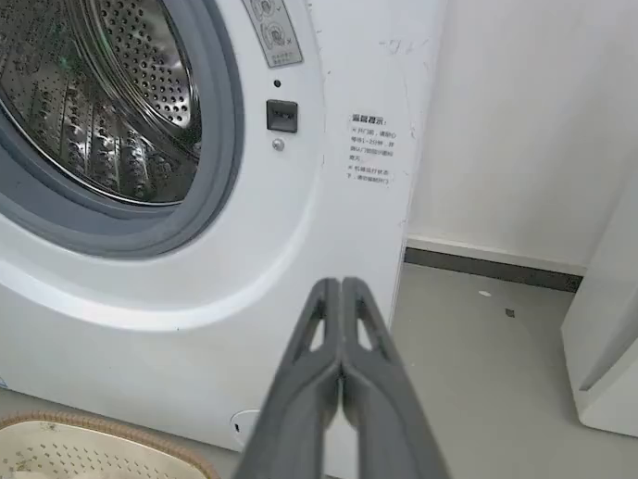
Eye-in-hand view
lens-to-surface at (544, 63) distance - 69.5 centimetres
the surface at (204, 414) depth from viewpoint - 54.9 centimetres
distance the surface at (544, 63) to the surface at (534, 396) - 51.7 centimetres
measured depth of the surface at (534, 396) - 69.7 centimetres
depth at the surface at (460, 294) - 90.0 centimetres
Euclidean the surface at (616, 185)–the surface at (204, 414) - 74.2 centimetres
